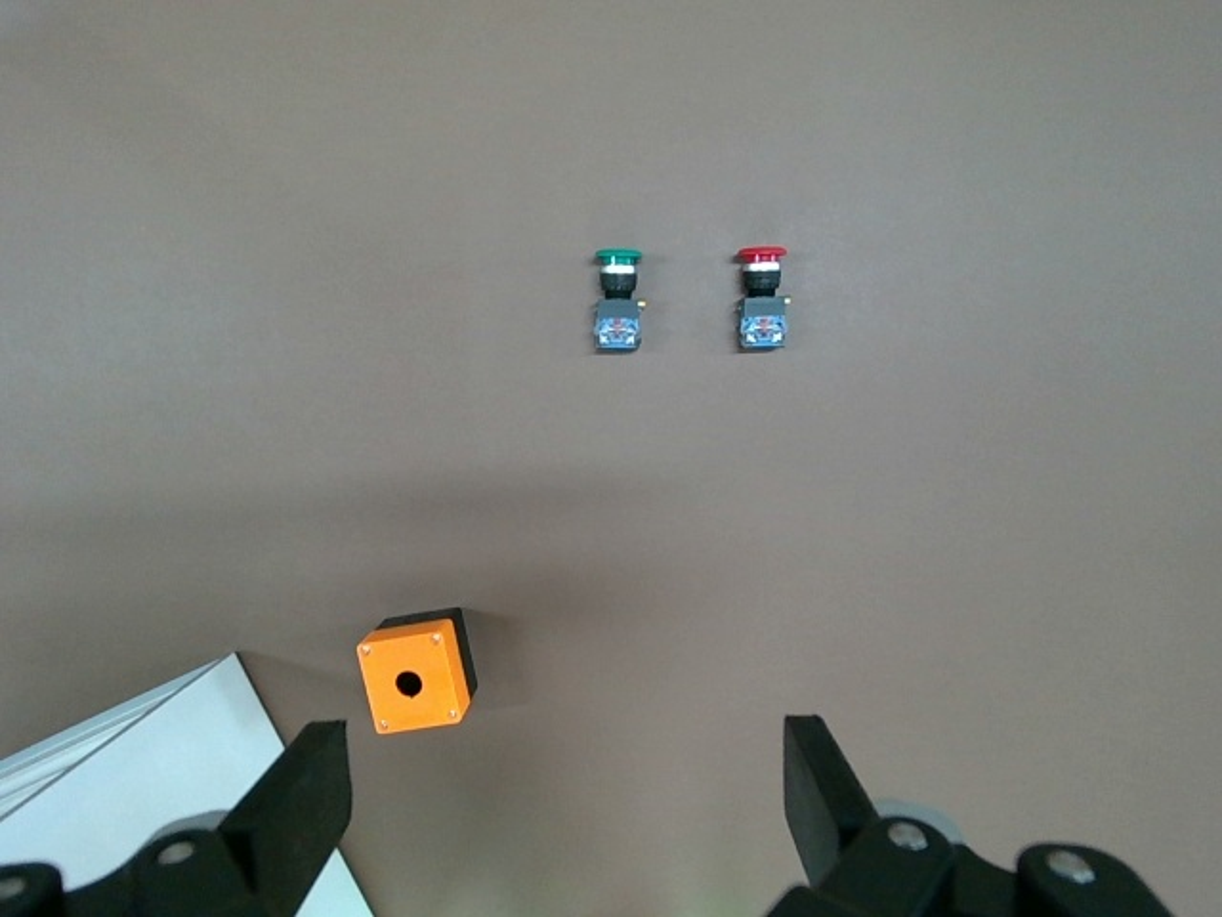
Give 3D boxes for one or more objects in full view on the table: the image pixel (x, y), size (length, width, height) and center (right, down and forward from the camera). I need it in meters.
1. orange box: [417, 671], [0.086, 0.080, 0.063], [-0.158, 0.173, 0.624] m

